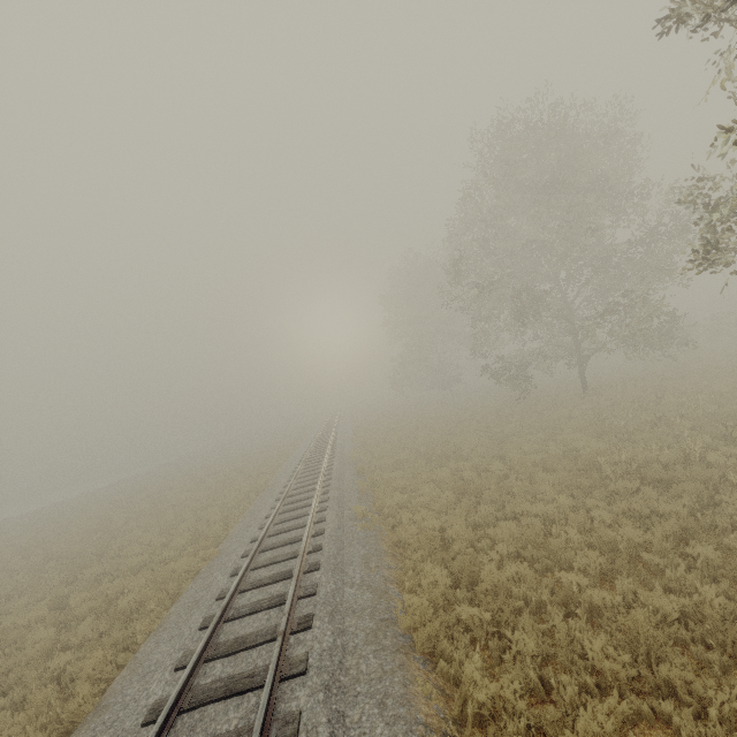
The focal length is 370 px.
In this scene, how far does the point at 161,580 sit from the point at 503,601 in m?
10.3

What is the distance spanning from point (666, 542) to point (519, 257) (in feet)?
74.8

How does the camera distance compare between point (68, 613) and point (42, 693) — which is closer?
point (42, 693)

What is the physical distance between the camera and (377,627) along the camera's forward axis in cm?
657

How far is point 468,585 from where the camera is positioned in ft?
25.0

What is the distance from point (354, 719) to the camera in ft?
16.0

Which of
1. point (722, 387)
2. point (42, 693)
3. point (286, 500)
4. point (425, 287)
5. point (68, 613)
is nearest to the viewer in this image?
point (42, 693)

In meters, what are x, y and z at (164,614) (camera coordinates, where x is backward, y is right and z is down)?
(-9.36, -5.19, 6.24)

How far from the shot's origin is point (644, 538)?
716 centimetres

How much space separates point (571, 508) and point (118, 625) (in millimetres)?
11853

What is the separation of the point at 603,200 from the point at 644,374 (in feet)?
41.5

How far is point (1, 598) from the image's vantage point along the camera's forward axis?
14.0 m

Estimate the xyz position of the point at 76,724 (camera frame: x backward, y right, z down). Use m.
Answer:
(-6.50, -5.15, 6.28)

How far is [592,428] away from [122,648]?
1658 cm

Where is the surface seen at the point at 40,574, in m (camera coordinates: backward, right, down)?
(-15.52, -13.79, 8.65)

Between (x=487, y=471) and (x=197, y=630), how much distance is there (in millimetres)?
10973

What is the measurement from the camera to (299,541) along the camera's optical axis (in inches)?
432

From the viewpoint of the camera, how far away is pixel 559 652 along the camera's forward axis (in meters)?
5.47

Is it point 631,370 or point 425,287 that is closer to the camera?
point 631,370

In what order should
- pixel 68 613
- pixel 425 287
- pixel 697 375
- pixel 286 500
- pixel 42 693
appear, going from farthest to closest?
pixel 425 287, pixel 697 375, pixel 286 500, pixel 68 613, pixel 42 693

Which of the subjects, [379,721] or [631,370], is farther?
[631,370]

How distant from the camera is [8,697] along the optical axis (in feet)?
25.9
